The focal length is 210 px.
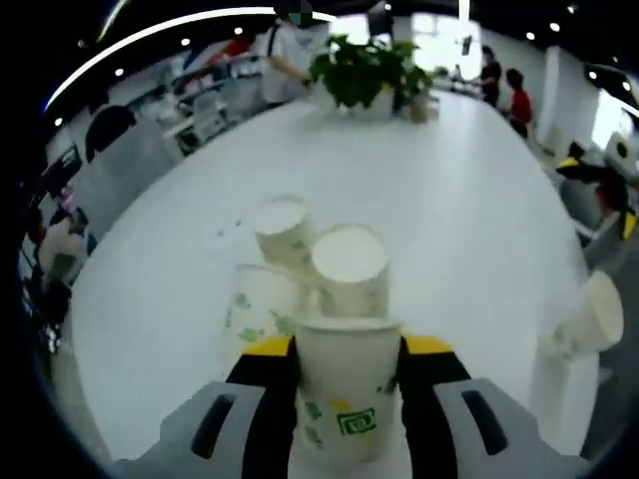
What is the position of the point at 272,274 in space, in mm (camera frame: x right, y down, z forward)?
(-55, 23, 160)

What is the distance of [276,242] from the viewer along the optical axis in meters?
0.164

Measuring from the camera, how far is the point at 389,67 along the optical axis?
0.427 m

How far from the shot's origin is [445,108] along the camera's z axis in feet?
2.578

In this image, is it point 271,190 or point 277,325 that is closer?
point 277,325

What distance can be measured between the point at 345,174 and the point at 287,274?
10.31 inches

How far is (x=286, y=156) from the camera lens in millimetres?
455

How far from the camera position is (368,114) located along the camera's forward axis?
582 millimetres

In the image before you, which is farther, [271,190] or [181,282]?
[271,190]

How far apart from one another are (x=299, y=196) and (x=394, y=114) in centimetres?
55.2

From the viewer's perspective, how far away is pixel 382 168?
37.7cm

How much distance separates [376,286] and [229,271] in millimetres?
200

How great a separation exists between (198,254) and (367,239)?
26.4 centimetres

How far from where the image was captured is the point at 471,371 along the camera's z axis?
14.5 centimetres

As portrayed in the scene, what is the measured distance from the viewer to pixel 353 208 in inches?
11.96

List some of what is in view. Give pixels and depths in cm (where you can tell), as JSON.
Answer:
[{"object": "lone cup", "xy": [594, 319]}, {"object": "potted plant", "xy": [364, 70], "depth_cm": 42.1}, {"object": "white table", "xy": [479, 200], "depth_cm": 30.2}]

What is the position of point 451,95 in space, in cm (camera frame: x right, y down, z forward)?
(85.0, -116.0, 117.0)

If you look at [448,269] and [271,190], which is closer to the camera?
[448,269]
